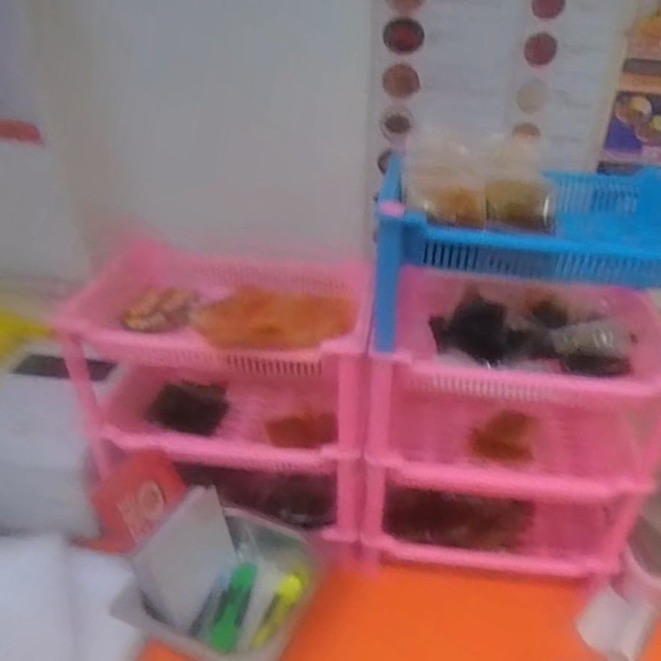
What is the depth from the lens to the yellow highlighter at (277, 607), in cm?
62.3
